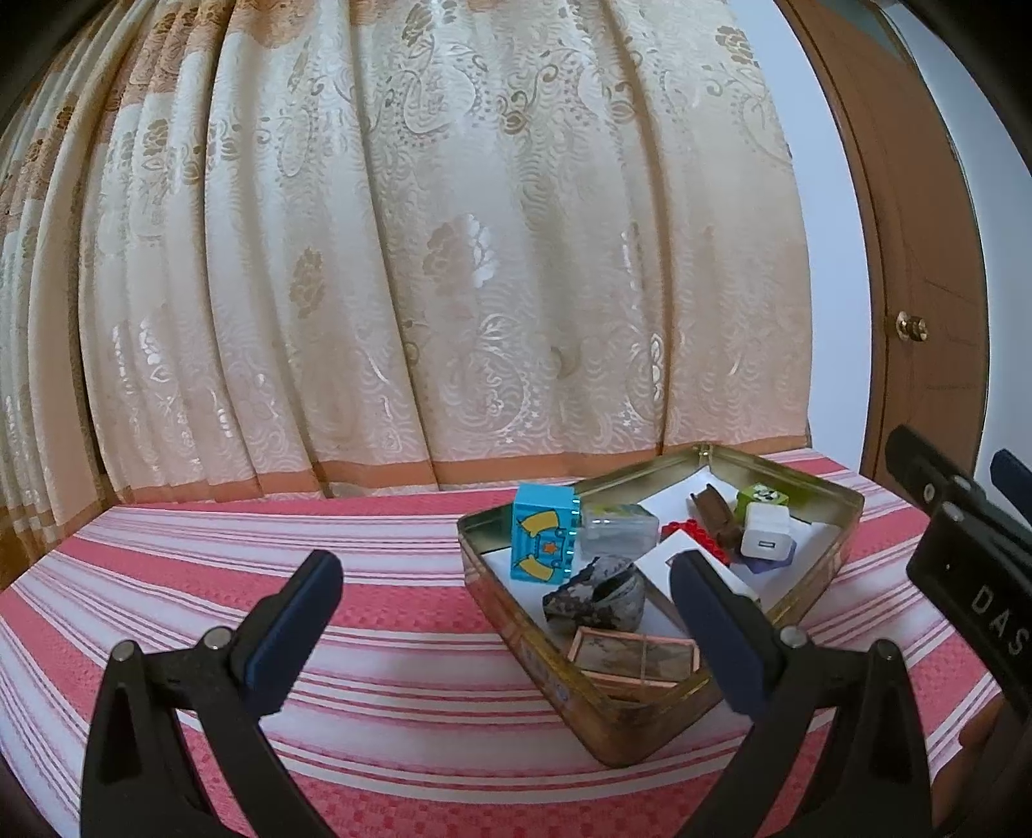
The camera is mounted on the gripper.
1. Which word wrongly describes where the dark stone near (x=596, y=595) is relative to the white charger near (x=764, y=531), left or right?
A) left
B) right
B
2. Listing them left to right as the camera sees them, which should I name first, the white charger near (x=764, y=531) or the blue toy block near (x=542, y=541)?
A) the white charger
B) the blue toy block
B
